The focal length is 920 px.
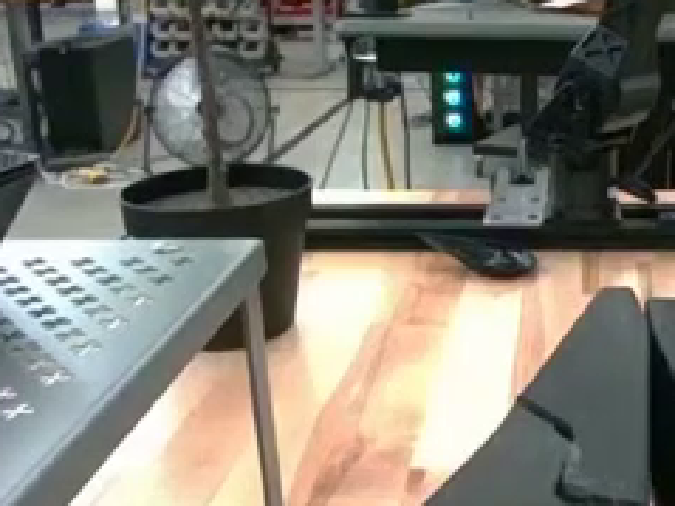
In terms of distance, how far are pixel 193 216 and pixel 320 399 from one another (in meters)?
0.156

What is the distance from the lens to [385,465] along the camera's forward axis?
1.644 ft

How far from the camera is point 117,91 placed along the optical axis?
4124 mm

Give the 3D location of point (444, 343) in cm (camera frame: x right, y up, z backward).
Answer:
(7.3, -6.0, -62.0)

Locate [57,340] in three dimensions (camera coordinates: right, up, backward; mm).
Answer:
(-77, -24, -294)

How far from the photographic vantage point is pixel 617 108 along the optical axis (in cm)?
71.3

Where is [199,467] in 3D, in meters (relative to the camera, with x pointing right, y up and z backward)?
(-0.067, -0.110, -0.515)

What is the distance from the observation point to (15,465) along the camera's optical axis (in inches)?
8.95

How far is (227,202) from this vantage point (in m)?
0.657

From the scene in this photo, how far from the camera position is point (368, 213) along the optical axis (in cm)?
85.3

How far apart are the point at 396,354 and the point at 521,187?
0.823ft

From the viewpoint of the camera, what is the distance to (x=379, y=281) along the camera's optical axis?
730 millimetres

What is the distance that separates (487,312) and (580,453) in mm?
600

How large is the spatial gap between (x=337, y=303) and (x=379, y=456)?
20.2cm

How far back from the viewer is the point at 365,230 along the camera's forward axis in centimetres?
81.0

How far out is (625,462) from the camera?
2.55 inches
